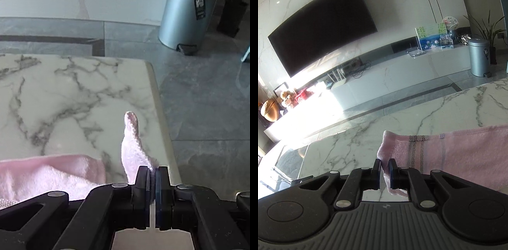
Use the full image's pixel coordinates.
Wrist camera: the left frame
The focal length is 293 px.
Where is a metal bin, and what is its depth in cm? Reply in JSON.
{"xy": [187, 7], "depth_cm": 138.3}
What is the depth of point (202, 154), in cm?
105.3
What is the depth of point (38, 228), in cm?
6.6
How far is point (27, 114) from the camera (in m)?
0.489
